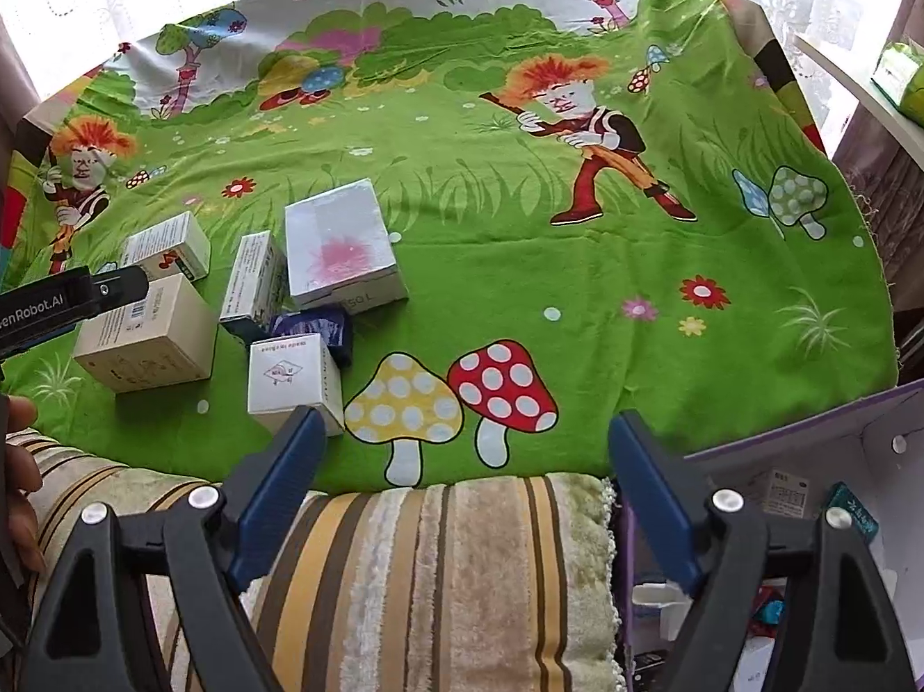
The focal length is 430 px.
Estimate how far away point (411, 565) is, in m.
0.128
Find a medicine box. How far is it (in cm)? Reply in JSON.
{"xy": [158, 340], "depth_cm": 20.1}
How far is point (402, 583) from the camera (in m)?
0.121
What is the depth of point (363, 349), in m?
0.249
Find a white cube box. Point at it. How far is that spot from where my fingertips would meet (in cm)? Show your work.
Where the fingertips would meet: pixel (471, 412), depth ≈ 12.9 cm
White cube box: pixel (336, 237), depth ≈ 25.7 cm
Forward = object depth − fingertip depth = 25.7 − 12.9 = 12.8 cm
Right of the fingertips ≈ -8.4 cm
Down from the fingertips ≈ -7.2 cm
Distance = √(forward² + right² + down²) = √(12.8² + (-8.4)² + (-7.2)²) = 16.9 cm
